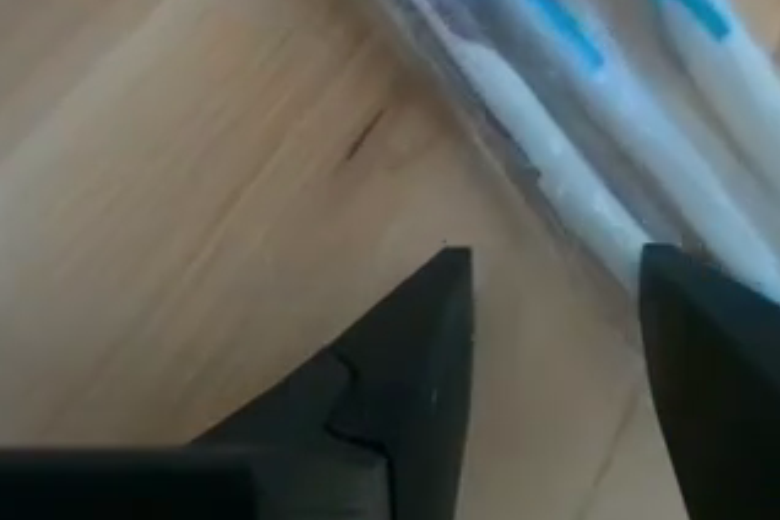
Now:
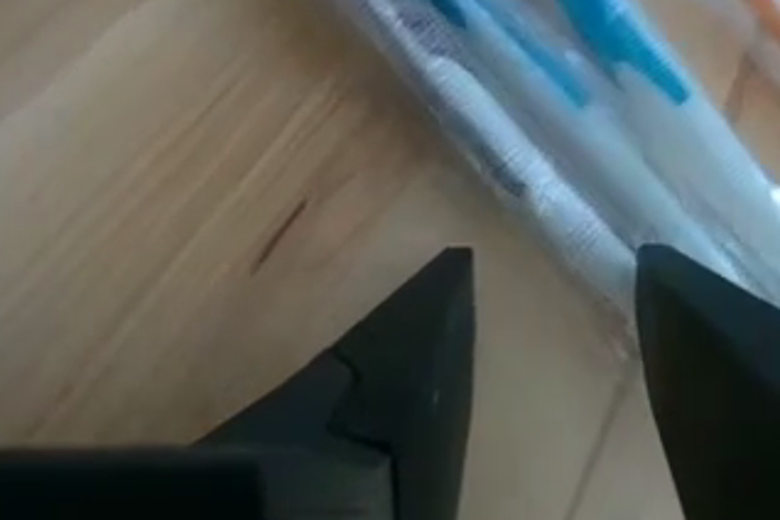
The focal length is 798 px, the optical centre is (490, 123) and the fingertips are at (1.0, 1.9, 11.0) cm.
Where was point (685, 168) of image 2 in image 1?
[727, 104]
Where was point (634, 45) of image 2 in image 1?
out of view
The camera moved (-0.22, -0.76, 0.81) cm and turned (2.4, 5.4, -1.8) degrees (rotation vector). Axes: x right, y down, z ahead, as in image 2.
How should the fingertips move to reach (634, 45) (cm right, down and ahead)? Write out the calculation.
In image 1: out of view, so can't triangulate
Depth by eye ≈ 13.6 cm
Right of the camera = (x - centre x) · depth / focal length = (634 - 490) · 13.6 / 798 = 2.5 cm
Down from the camera = (y - centre y) · depth / focal length = (45 - 123) · 13.6 / 798 = -1.3 cm
From the fingertips = (right, down, depth) - fingertips = (2.5, -1.3, 13.6) - (1.0, 1.9, 11.0) = (1.5, -3.2, 2.6) cm
If I closed now, would that point be between the fingertips? no
